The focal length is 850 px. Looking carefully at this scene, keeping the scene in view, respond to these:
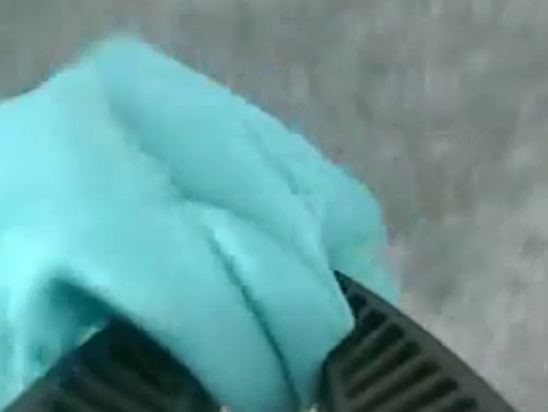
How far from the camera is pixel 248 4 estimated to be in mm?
233

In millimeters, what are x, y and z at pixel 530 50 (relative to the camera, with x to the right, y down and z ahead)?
(70, -43, 226)

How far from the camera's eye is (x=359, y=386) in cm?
10.4

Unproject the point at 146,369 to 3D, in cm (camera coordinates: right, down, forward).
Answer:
(-1.5, 2.0, 10.7)

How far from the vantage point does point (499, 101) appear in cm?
22.7

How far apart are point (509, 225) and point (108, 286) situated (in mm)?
150

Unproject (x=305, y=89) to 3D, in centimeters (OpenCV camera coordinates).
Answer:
(0.8, -3.2, 23.2)

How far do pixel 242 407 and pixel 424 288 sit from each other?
130 millimetres

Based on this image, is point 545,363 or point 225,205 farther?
point 545,363

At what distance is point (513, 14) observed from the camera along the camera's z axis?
0.743ft

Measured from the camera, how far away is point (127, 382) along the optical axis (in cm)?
10.3

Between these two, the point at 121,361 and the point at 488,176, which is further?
the point at 488,176

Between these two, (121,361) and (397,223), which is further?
(397,223)

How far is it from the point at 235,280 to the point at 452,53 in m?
0.143

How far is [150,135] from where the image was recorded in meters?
0.113

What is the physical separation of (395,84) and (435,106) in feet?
0.041

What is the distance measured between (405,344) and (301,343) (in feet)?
0.043

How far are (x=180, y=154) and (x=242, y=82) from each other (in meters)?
0.125

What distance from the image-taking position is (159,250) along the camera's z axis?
0.105 meters

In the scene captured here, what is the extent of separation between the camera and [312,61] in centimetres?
23.2

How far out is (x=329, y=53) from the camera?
0.231 m
